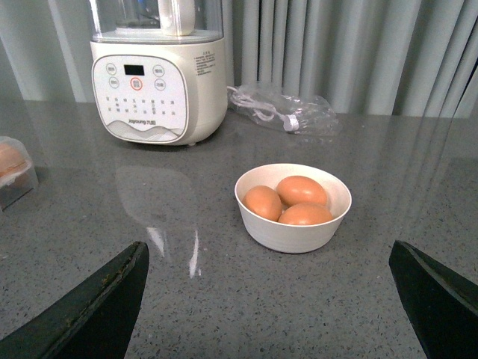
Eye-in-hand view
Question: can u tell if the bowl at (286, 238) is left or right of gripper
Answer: right

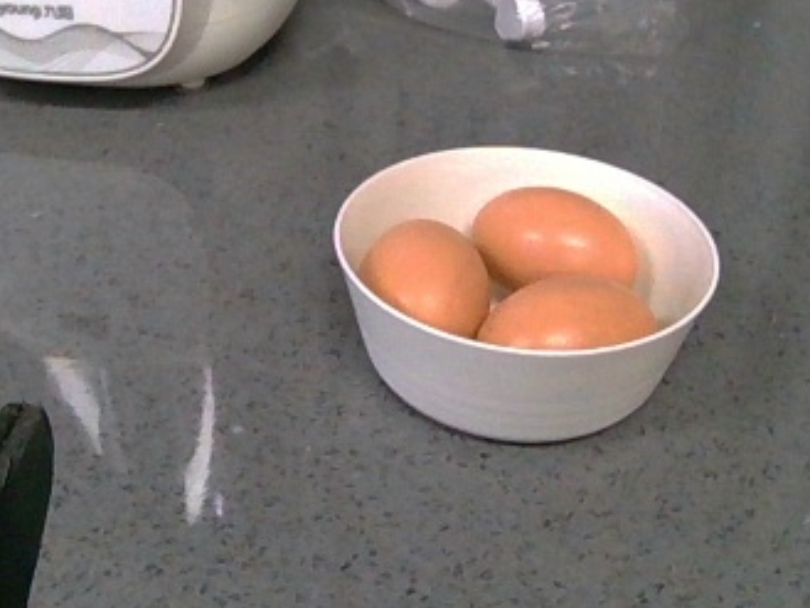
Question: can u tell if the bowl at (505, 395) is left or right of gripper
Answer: right

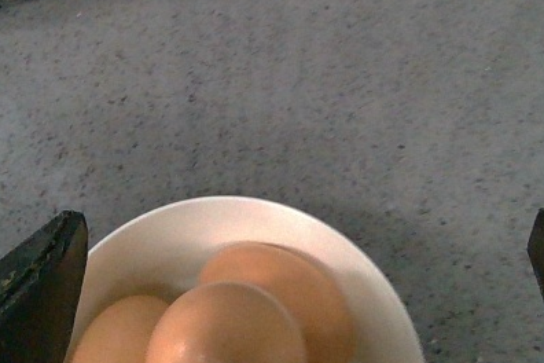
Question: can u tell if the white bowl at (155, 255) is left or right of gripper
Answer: left

